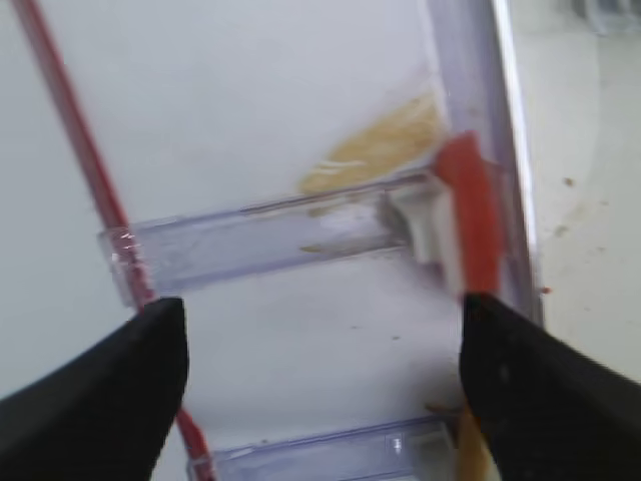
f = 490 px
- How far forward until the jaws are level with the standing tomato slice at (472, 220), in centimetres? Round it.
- That'd be 6 cm.
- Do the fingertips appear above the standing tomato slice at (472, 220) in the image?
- No.
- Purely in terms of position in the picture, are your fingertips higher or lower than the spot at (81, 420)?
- The fingertips are higher in the picture.
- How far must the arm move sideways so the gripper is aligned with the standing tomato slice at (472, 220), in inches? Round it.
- 2 in right or so.
